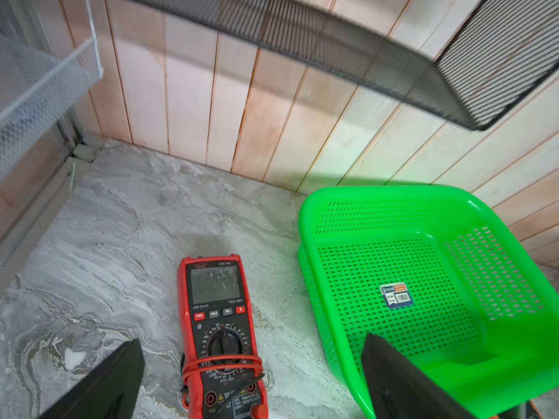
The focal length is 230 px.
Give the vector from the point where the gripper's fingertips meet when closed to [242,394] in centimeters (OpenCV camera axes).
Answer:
(-2.5, 11.3, 12.4)

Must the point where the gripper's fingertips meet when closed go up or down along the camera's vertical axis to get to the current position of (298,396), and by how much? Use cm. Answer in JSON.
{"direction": "down", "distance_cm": 15.7}

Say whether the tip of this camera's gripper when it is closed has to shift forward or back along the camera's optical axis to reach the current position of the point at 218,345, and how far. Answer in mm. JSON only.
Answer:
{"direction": "forward", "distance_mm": 139}

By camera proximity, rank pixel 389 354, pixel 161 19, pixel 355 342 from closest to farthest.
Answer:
pixel 389 354, pixel 161 19, pixel 355 342

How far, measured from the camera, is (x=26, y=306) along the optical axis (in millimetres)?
229

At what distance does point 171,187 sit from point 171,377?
249mm

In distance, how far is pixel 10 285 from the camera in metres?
0.232

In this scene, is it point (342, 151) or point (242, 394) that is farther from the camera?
point (342, 151)

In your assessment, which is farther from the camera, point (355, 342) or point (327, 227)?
point (327, 227)

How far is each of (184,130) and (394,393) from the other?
399 millimetres

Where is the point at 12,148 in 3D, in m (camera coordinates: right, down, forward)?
(-0.243, -0.052, 0.187)

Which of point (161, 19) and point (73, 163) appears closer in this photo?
point (161, 19)

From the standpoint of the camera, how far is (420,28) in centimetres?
28.0

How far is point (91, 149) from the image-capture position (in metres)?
0.365

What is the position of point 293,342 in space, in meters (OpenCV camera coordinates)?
(0.017, 0.165, 0.312)

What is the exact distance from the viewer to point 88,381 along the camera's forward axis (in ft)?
0.205

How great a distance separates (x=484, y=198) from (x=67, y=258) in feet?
2.198

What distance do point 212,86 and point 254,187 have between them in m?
0.168

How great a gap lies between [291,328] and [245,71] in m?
0.327

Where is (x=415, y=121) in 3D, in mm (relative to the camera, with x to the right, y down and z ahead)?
(192, -118, 365)

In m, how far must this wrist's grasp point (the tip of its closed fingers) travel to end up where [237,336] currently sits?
0.171

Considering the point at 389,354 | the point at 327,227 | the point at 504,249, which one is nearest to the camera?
the point at 389,354

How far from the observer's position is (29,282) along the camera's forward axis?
24.0cm

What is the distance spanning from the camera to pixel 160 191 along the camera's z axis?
357 millimetres

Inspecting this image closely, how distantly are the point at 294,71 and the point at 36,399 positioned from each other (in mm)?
439

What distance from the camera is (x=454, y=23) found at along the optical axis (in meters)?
0.276

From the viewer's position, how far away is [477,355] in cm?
37.7
